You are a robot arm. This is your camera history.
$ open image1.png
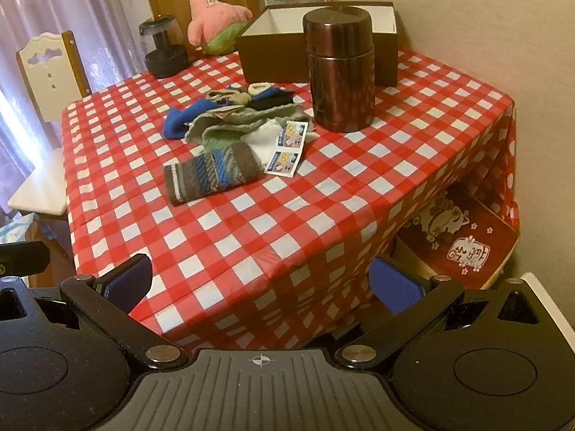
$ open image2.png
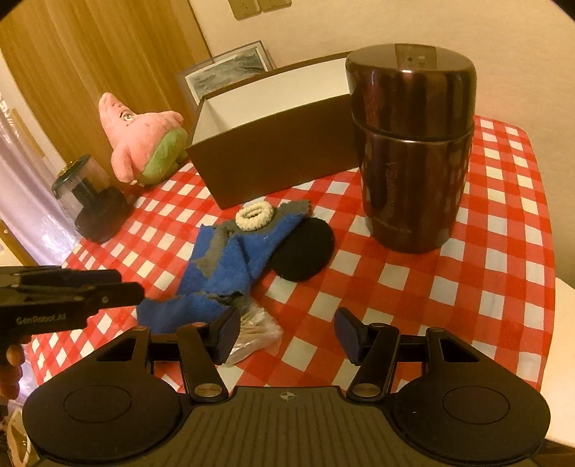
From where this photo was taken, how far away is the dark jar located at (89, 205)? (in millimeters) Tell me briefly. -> Approximately 410 mm.
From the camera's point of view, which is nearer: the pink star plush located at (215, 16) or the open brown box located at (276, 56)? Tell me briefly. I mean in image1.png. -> The open brown box, I think.
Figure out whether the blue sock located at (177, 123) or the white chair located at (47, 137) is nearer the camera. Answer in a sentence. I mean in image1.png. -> The blue sock sits closer.
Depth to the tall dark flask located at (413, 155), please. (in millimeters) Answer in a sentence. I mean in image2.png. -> The depth is 178 mm.
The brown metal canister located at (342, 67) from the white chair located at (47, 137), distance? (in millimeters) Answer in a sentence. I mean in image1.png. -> It's about 1512 mm.
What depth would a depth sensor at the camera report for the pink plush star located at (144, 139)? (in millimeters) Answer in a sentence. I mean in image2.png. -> Its depth is about 441 mm.
